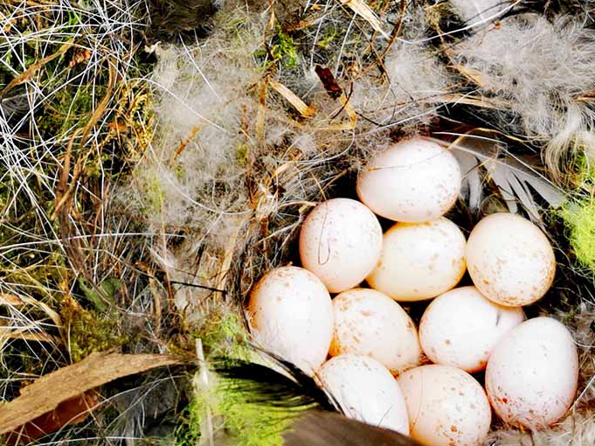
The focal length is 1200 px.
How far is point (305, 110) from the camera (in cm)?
17.4
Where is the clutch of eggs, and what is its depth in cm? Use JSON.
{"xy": [444, 324], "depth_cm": 18.0}
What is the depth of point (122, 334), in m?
0.163
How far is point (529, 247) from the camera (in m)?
0.176
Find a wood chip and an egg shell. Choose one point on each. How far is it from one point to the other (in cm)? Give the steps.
Wood chip: at (51, 394), depth: about 16.0 cm
Egg shell: at (533, 373), depth: about 17.3 cm
Difference across the image: about 6.7 cm
Depth difference = 17.3 - 16.0 = 1.3 cm
Total distance = sqrt(difference across the image^2 + depth difference^2) = sqrt(6.7^2 + 1.3^2) = 6.8 cm
